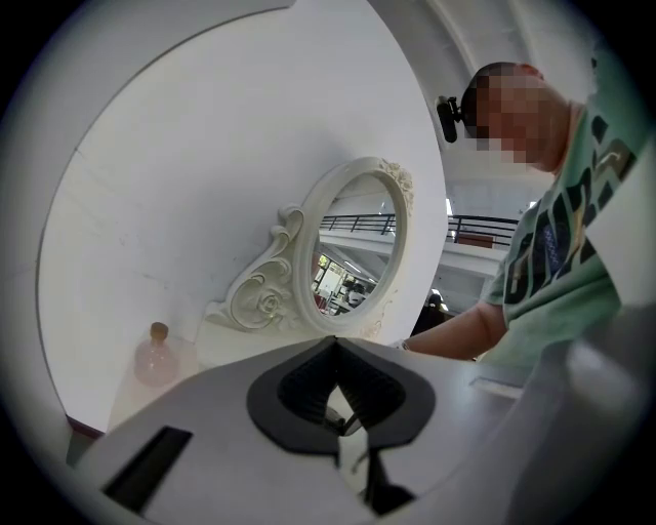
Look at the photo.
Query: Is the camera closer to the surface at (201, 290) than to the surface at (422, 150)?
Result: yep
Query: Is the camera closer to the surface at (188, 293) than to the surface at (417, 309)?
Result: yep
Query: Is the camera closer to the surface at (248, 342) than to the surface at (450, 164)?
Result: yep
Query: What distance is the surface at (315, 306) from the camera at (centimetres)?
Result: 43
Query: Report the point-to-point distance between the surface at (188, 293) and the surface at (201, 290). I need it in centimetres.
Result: 3
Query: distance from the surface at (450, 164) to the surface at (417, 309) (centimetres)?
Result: 495
